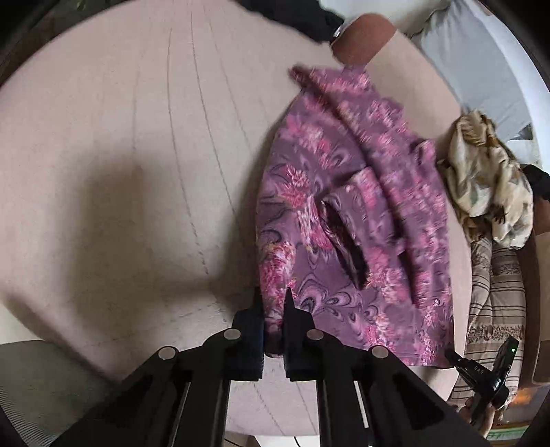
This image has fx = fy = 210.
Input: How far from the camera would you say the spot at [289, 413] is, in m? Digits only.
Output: 0.146
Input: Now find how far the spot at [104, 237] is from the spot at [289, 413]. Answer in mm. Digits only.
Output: 215
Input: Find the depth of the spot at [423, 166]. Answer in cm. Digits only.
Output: 33.4
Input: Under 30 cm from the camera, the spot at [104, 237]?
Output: yes
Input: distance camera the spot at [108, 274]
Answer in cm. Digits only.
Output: 11.4
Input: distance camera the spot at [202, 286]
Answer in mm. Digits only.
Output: 143
